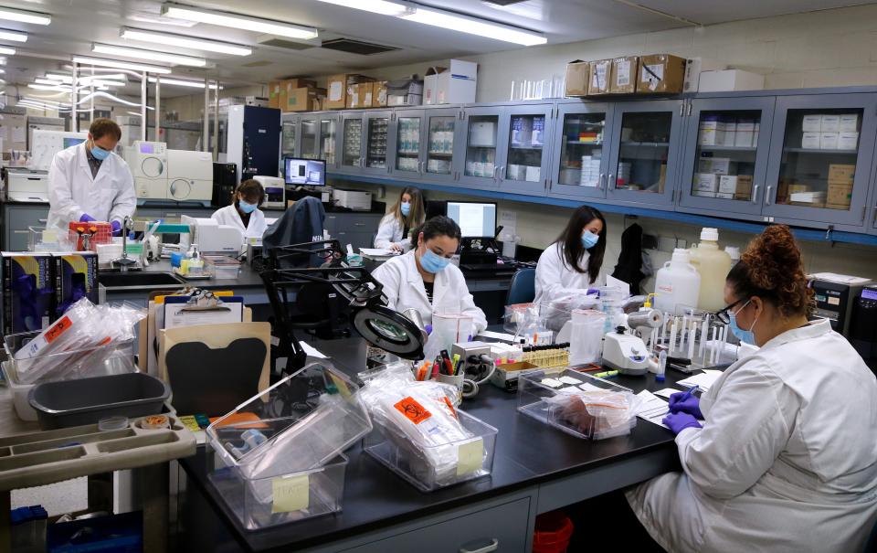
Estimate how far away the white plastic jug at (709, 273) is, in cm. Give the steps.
Edges: (703, 227), (718, 310)
Real span: about 35.7 cm
Span in the image = sqrt((718 - 703)^2 + (310 - 227)^2) = 84 px
Focal length: about 660 px
Distance = focal length * real span / span in the image = 660 * 35.7 / 84 = 280.5 cm
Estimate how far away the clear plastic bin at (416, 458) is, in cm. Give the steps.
Edges: (363, 448), (497, 433)
Real span: about 30.1 cm
Span in the image = sqrt((497 - 363)^2 + (448 - 433)^2) = 135 px
Distance = focal length * real span / span in the image = 660 * 30.1 / 135 = 147.2 cm
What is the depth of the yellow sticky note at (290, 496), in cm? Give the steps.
Edges: (291, 475), (291, 512)
Real span: about 7.2 cm
Span in the image = 512 - 475 = 37 px
Distance = focal length * real span / span in the image = 660 * 7.2 / 37 = 128.4 cm
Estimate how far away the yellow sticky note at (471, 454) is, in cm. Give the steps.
Edges: (470, 439), (470, 474)
Real span: about 7.8 cm
Span in the image = 474 - 439 = 35 px
Distance = focal length * real span / span in the image = 660 * 7.8 / 35 = 147.1 cm
